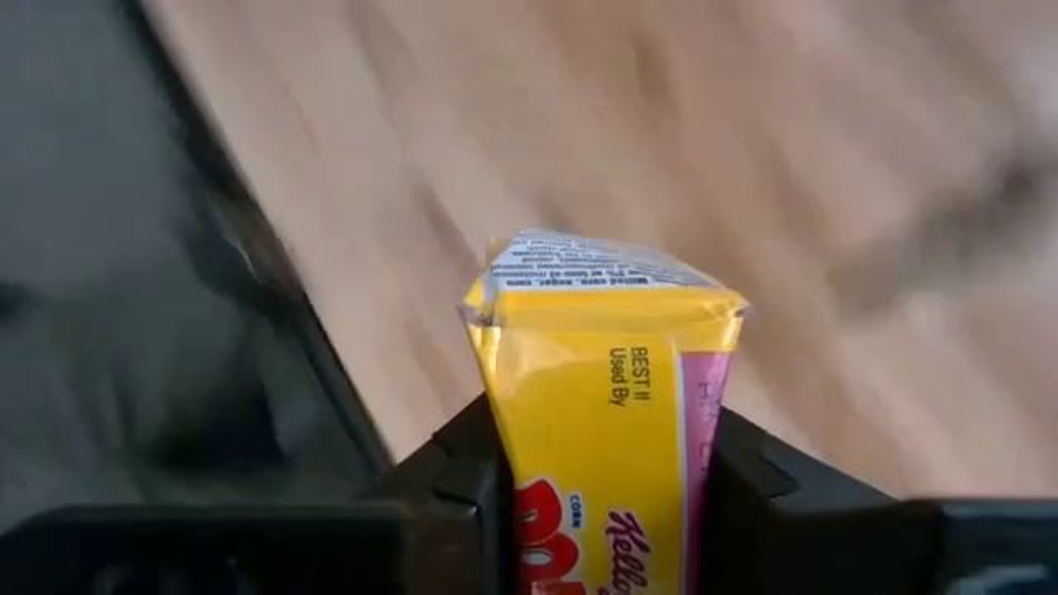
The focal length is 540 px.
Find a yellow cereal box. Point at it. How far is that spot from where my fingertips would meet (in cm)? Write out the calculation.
Where the fingertips would meet: at (592, 389), depth: about 10.9 cm
Yellow cereal box: at (604, 324), depth: about 7.0 cm
Ahead = object depth - fingertip depth = 7.0 - 10.9 = -3.9 cm
Right of the fingertips: about -0.2 cm
Down from the fingertips: about -1.5 cm
Distance = sqrt(ahead^2 + right^2 + down^2) = sqrt((-3.9)^2 + (-0.2)^2 + (-1.5)^2) = 4.2 cm
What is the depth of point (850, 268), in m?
0.291
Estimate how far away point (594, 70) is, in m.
0.332
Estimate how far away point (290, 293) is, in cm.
31.9
